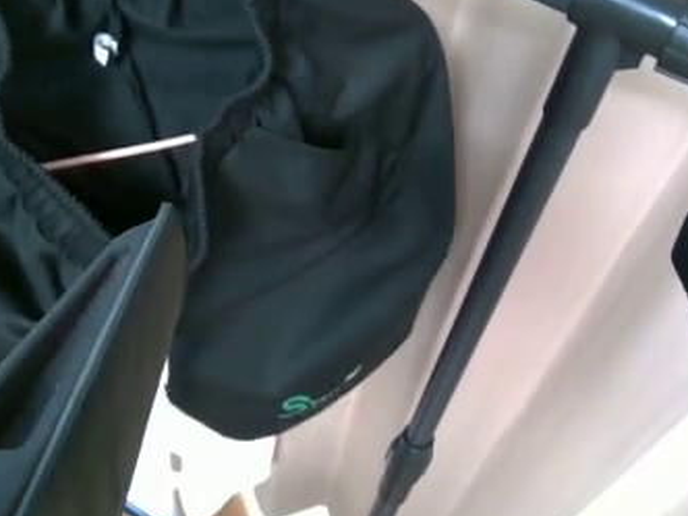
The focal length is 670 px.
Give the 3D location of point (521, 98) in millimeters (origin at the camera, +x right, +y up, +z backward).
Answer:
(141, 126, -523)

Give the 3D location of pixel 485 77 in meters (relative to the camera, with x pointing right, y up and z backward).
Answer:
(0.115, 0.145, -0.532)

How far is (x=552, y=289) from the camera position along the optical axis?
2.132 feet

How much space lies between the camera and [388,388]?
917mm

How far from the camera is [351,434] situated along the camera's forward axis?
1071 millimetres

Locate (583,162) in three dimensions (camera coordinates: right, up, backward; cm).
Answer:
(19.6, 7.8, -53.5)

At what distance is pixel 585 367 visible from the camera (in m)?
0.70

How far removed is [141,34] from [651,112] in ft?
1.25

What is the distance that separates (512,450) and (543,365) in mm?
186

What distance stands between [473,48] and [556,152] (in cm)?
25.4

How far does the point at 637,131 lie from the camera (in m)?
0.49

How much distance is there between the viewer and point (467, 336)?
0.42 meters

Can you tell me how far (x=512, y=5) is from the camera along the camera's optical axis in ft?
1.59

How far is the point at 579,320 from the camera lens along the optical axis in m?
0.66

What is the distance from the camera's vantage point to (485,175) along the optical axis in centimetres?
58.9

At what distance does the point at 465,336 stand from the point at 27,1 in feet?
1.22
